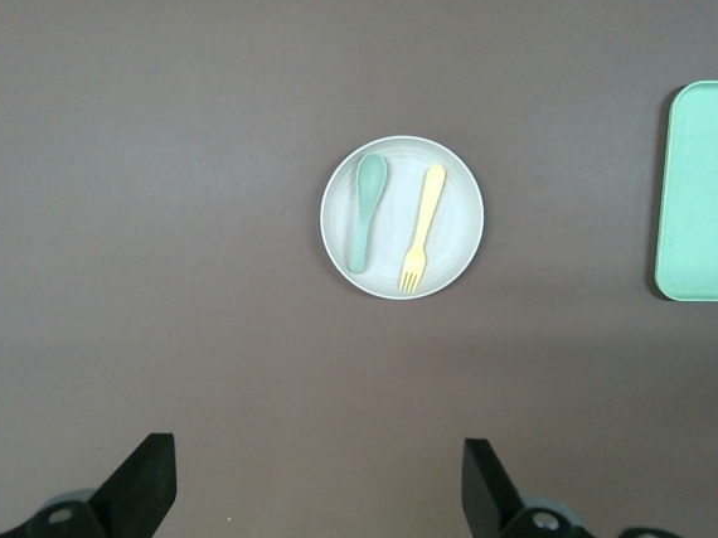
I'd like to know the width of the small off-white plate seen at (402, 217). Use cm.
I'd estimate 20.5 cm.
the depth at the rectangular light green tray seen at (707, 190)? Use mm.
Depth: 597 mm.
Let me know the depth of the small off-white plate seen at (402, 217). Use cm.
That's 62.3 cm.
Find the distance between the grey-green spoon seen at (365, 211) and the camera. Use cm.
Roughly 61.4 cm.
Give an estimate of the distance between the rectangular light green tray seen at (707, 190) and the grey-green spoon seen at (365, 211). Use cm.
About 42.2 cm, straight-line.
